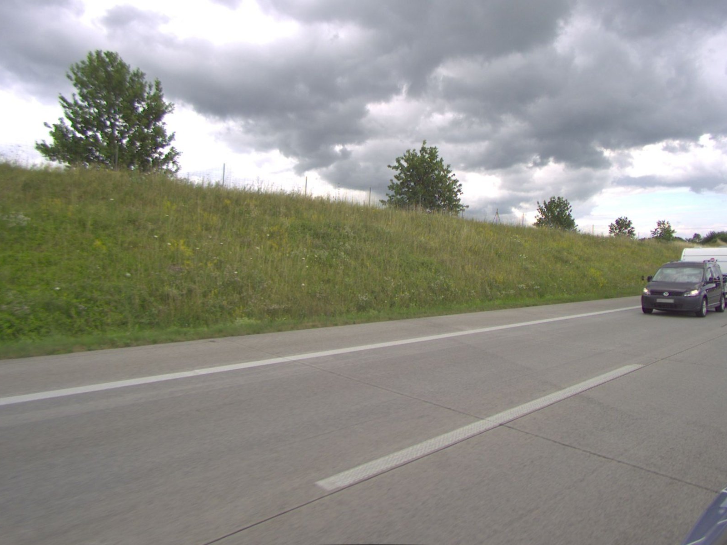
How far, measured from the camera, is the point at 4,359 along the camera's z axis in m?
7.15

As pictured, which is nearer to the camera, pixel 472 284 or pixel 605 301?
pixel 605 301

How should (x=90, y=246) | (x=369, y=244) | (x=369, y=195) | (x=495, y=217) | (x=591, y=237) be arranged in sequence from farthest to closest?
(x=591, y=237)
(x=495, y=217)
(x=369, y=195)
(x=369, y=244)
(x=90, y=246)

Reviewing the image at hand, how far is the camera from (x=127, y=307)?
1203cm

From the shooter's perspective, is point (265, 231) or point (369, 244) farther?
point (369, 244)

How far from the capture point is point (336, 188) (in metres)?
27.0

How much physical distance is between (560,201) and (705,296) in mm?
46699

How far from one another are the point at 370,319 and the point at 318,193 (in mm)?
14938

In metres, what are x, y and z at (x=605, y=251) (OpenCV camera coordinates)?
(23.09, -1.93, 42.45)

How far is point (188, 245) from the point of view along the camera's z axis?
1646 centimetres

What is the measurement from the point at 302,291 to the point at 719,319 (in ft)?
42.4

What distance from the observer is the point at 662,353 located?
771cm

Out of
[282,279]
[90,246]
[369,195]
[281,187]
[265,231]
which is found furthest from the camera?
[369,195]

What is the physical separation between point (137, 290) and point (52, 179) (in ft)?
26.2

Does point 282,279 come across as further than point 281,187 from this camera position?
No

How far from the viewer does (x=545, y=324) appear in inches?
467

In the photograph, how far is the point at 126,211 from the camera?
1663cm

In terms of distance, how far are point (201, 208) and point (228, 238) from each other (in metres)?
3.29

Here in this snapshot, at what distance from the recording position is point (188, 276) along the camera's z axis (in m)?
14.3

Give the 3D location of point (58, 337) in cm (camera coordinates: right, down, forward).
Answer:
(-650, 132, 979)

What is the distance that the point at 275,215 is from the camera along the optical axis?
2205cm

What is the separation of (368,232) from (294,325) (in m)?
12.9

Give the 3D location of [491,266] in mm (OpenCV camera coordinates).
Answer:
(7503, -333, 26261)
